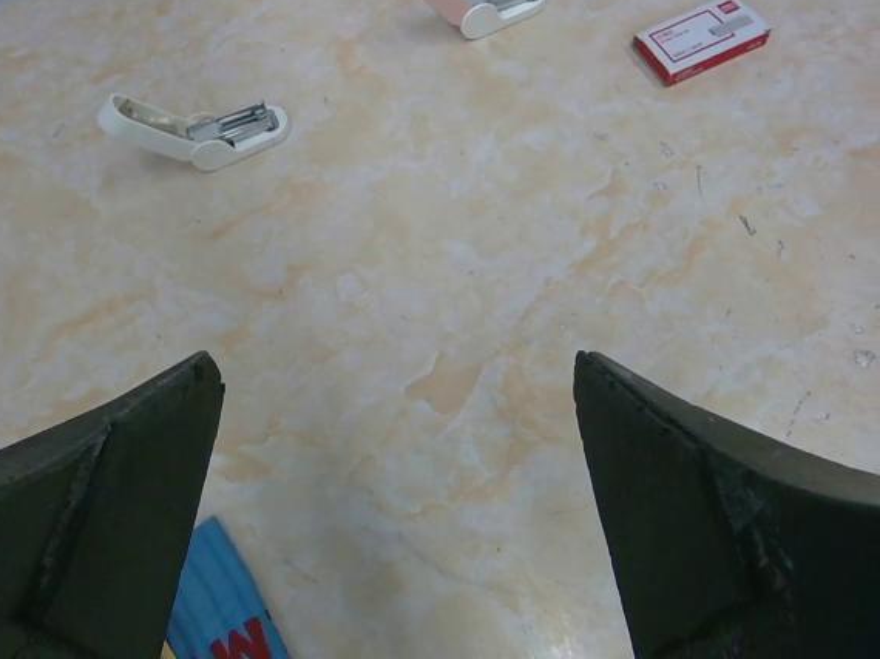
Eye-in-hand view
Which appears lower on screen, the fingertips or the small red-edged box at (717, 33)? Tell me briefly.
The fingertips are lower in the frame.
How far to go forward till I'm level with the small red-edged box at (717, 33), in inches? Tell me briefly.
10.8 in or so.
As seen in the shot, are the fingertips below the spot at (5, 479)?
No.
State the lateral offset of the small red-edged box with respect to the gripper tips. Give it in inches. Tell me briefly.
Estimate: 7.6 in right.
